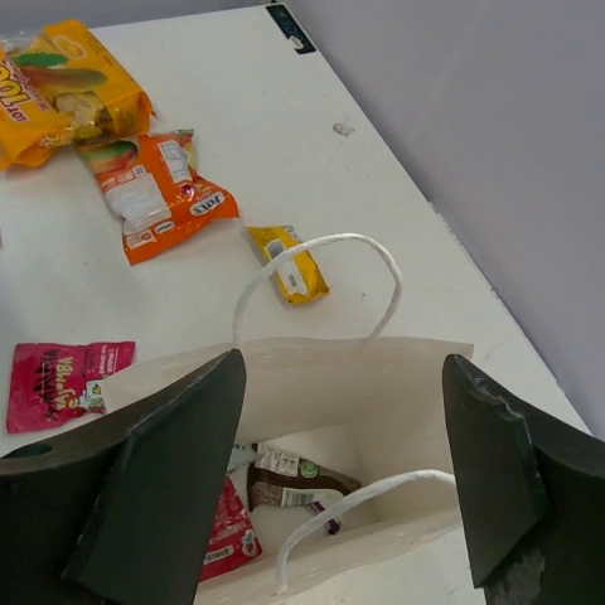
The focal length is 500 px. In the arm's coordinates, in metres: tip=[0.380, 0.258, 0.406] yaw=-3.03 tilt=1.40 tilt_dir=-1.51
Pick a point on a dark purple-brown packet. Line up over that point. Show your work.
Dark purple-brown packet: pixel (293, 480)
Spot straight below the gripper: (240, 509)
Offset right in the picture ~ 0.047 m
Offset up in the picture ~ 0.030 m
Picture right, in the arm's axes = (cos(yaw), sin(yaw)) = (cos(-3.03), sin(-3.03)) = (-0.994, -0.111)
Picture up, in the arm's axes = (-sin(yaw), cos(yaw)) = (0.111, -0.994)
Move = offset right * picture right + offset up * picture up = 0.047 * (-0.994, -0.111) + 0.030 * (0.111, -0.994) = (-0.043, -0.035) m
Goal = tip + move = (0.380, 0.258) + (-0.043, -0.035) = (0.337, 0.223) m
Length of the move = sqrt((-0.043)**2 + (-0.035)**2) = 0.055 m
Lined up before moving (within 0.02 m)? 0.055 >= 0.02, so no
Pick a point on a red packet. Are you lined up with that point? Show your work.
Red packet: pixel (226, 536)
Spot straight below the gripper: (240, 509)
Offset right in the picture ~ -0.010 m
Offset up in the picture ~ -0.022 m
Picture right, in the arm's axes = (cos(yaw), sin(yaw)) = (cos(-3.03), sin(-3.03)) = (-0.994, -0.111)
Picture up, in the arm's axes = (-sin(yaw), cos(yaw)) = (0.111, -0.994)
Move = offset right * picture right + offset up * picture up = -0.010 * (-0.994, -0.111) + (-0.022) * (0.111, -0.994) = (0.007, 0.023) m
Goal = tip + move = (0.380, 0.258) + (0.007, 0.023) = (0.387, 0.281) m
Length of the move = sqrt(0.007**2 + 0.023**2) = 0.024 m
Lined up (within 0.02 m)? 0.024 >= 0.02, so no
